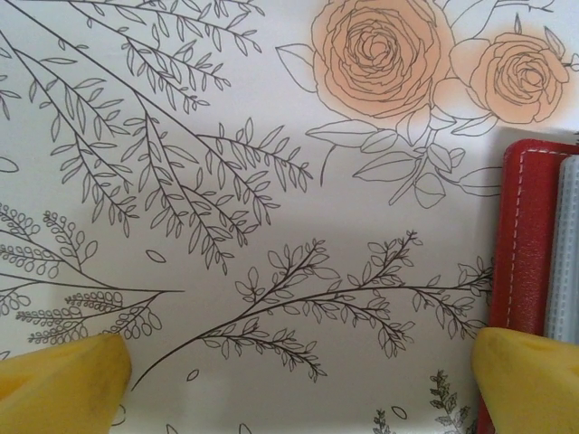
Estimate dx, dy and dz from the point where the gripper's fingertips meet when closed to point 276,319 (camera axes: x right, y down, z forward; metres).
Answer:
(-0.006, -0.006, 0.003)

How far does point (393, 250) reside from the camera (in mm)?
98

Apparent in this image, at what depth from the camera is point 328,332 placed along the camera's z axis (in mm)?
97

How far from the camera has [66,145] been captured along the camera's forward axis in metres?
0.094

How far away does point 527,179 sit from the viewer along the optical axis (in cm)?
9.5

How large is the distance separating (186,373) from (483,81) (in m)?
0.116

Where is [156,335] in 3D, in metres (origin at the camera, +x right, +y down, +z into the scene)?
(-0.037, 0.032, 0.095)

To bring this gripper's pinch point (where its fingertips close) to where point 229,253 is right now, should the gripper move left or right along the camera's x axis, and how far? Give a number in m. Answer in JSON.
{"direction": "left", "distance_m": 0.019}

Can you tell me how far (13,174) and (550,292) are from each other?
0.149 m

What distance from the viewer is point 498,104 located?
100mm

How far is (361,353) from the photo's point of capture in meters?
0.097

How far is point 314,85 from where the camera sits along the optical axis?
9.7 centimetres

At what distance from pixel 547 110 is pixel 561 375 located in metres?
0.074

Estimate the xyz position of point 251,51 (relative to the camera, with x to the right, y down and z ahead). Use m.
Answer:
(-0.011, -0.046, 0.097)

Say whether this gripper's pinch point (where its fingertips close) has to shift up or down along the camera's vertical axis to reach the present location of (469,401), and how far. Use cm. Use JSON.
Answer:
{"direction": "down", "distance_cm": 1.8}

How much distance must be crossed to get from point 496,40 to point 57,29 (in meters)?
0.122

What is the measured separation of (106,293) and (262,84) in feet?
0.233

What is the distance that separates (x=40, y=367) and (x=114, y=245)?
1.30 inches

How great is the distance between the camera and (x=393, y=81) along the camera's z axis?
0.098 m

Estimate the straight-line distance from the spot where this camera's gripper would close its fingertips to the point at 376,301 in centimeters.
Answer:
2.5

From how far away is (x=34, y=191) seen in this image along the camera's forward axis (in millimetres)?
94

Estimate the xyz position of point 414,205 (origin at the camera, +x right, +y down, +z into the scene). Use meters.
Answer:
(0.034, -0.003, 0.098)
